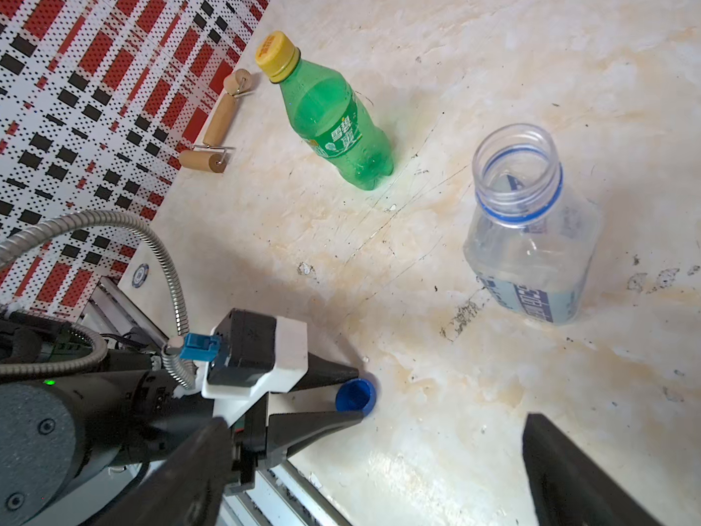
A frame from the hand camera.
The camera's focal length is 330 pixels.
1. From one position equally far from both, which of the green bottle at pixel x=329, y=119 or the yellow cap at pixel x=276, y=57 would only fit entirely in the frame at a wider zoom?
The green bottle.
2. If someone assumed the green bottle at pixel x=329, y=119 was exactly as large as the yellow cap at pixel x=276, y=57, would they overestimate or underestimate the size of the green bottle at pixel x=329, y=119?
Underestimate.
